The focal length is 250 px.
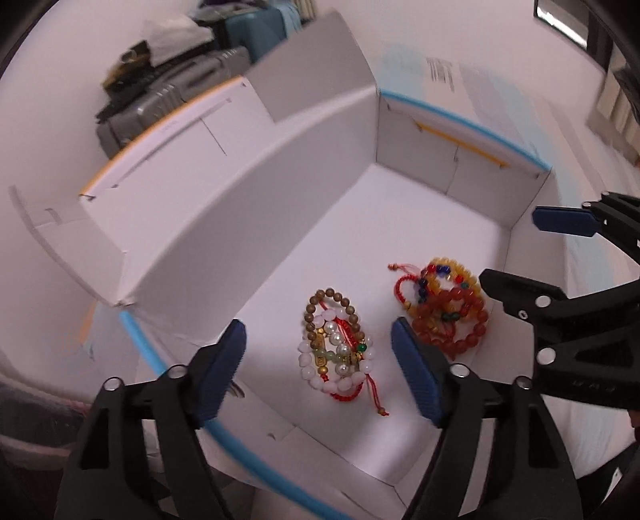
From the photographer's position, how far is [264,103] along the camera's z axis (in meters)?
0.373

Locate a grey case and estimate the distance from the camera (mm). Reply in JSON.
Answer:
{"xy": [168, 100], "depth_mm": 364}

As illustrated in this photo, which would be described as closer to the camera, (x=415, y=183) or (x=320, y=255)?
(x=320, y=255)

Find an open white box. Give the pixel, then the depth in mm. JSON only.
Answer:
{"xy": [420, 208], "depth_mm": 288}

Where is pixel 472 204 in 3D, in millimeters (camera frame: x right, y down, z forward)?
(206, -78, 277)

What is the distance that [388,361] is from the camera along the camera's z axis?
202 mm

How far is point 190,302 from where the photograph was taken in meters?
0.175

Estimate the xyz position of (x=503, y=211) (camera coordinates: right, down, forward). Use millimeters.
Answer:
(240, -67, 249)

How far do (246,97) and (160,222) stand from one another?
0.261 m

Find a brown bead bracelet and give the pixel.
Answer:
(315,308)

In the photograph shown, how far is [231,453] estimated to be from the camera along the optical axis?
3.05 inches

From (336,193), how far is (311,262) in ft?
0.302

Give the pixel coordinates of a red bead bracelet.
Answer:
(459, 332)

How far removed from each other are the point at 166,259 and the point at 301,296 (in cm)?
13.6

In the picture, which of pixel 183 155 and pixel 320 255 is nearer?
pixel 320 255

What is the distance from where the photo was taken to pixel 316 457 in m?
0.131

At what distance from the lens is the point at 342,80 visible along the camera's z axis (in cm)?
25.6

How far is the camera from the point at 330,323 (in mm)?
216

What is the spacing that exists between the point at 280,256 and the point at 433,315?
164 mm

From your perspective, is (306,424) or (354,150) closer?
(306,424)

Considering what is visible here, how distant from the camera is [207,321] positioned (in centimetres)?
20.1
